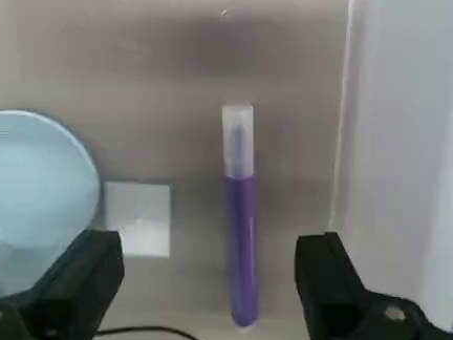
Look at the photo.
* **depth at the pencil holder @ (4, 193):** 0.23 metres.
* **the white label @ (136, 219) span across:** 0.04 metres.
* **distance from the marker @ (240, 212) to the white label @ (136, 219):** 0.06 metres.
* **the marker @ (240, 212) depth:** 0.23 metres.
